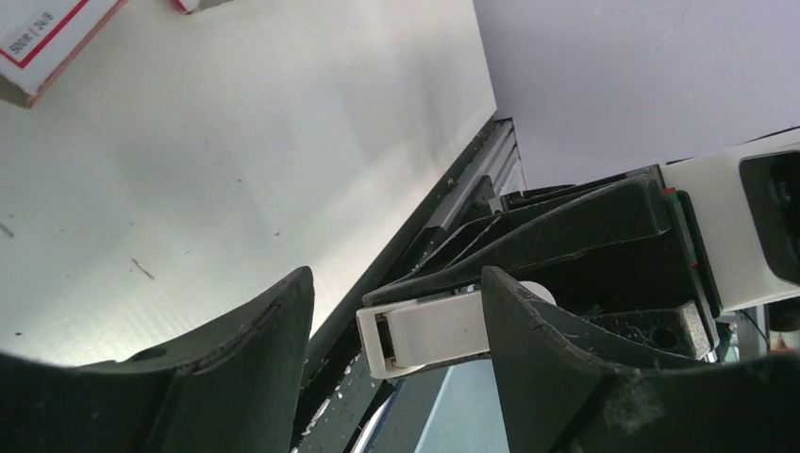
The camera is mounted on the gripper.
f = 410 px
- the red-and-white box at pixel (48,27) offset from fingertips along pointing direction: 59mm
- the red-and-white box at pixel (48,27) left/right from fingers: 118mm to the left
